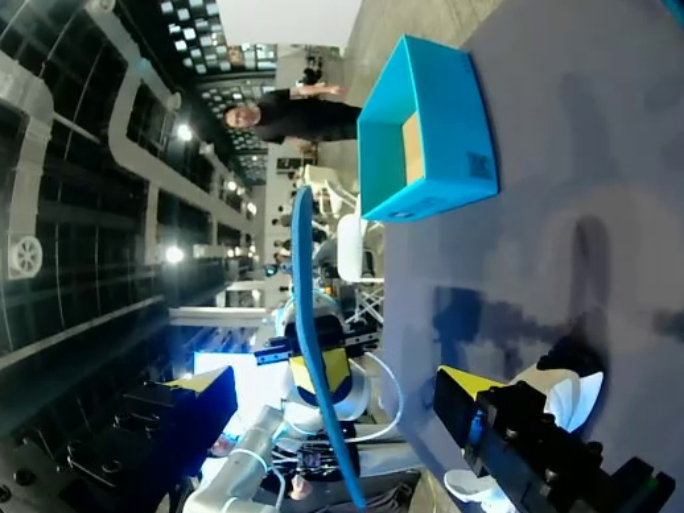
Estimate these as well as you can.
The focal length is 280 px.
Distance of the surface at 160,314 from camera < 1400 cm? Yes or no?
yes
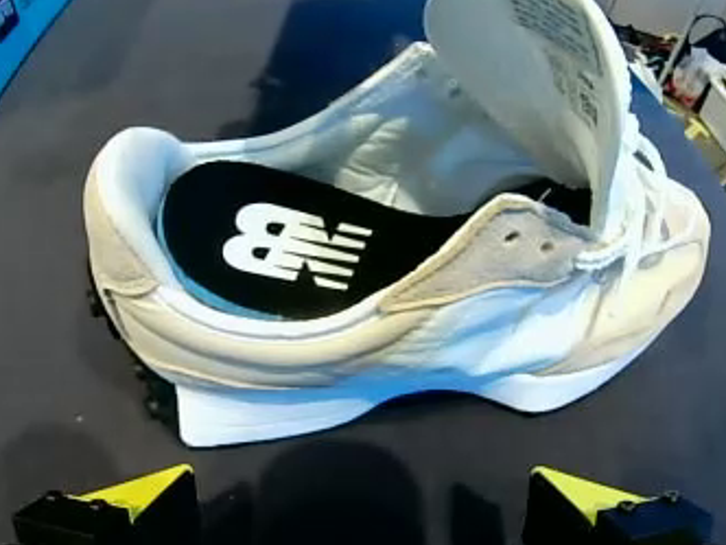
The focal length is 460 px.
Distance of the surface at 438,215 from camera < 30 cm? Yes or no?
yes
